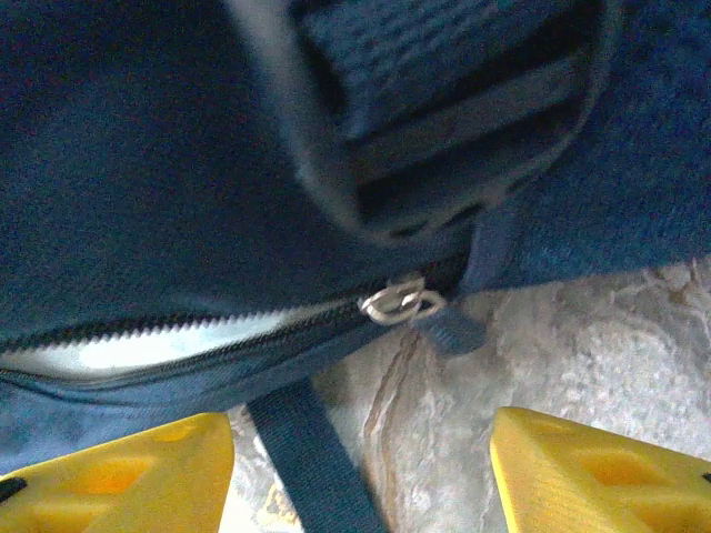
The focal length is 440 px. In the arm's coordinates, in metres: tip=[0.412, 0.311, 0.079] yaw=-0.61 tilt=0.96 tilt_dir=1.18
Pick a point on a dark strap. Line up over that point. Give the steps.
Dark strap: pixel (331, 502)
Where the gripper would land: (415, 449)
Offset right in the picture ≈ -0.029 m
Offset up in the picture ≈ -0.016 m
Picture right, in the arm's axes = (cos(yaw), sin(yaw)) = (cos(-0.61), sin(-0.61)) = (0.820, -0.573)
Picture up, in the arm's axes = (-sin(yaw), cos(yaw)) = (0.573, 0.820)
Move = offset right × picture right + offset up × picture up = -0.029 × (0.820, -0.573) + (-0.016) × (0.573, 0.820) = (-0.033, 0.003) m
Goal = tip + move = (0.412, 0.311) + (-0.033, 0.003) = (0.379, 0.314) m
Distance to move = √((-0.033)² + 0.003²) = 0.033 m
Already lined up (within 0.02 m)? 0.033 ≥ 0.02, so no
